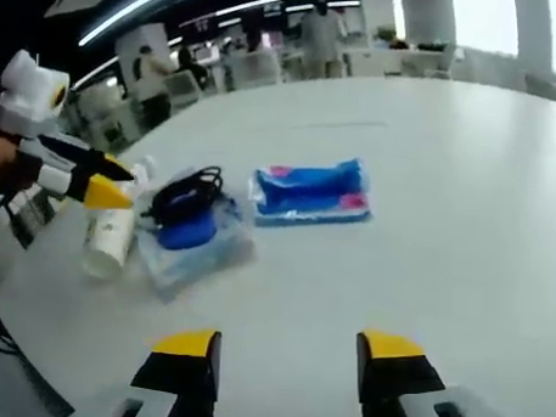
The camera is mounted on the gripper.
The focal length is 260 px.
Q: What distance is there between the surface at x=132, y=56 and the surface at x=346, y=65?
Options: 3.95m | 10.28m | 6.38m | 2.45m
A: 3.95m
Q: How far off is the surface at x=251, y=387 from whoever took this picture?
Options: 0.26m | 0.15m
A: 0.15m
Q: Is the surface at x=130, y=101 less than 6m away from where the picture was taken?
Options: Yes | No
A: Yes
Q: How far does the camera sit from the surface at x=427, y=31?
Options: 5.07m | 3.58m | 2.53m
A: 3.58m
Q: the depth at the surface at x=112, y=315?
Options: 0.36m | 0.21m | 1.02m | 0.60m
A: 0.21m
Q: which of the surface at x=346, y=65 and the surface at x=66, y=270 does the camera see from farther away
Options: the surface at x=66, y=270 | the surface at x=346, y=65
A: the surface at x=346, y=65
